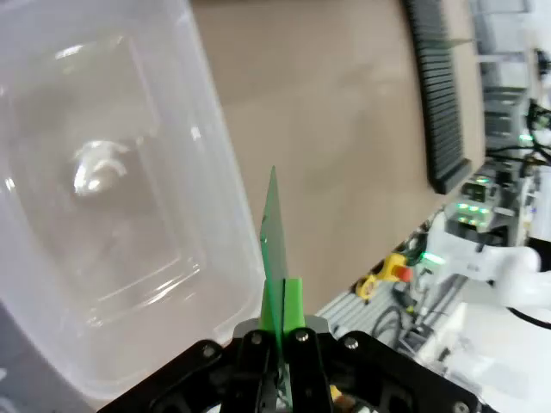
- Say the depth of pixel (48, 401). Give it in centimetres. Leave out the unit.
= 26.6
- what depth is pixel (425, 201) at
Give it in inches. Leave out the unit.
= 26.0
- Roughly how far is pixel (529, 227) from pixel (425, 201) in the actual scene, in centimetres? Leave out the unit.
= 229.0
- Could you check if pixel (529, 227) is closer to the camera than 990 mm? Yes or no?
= no
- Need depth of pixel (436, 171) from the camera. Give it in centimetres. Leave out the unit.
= 62.1
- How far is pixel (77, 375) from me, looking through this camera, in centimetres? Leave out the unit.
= 28.9
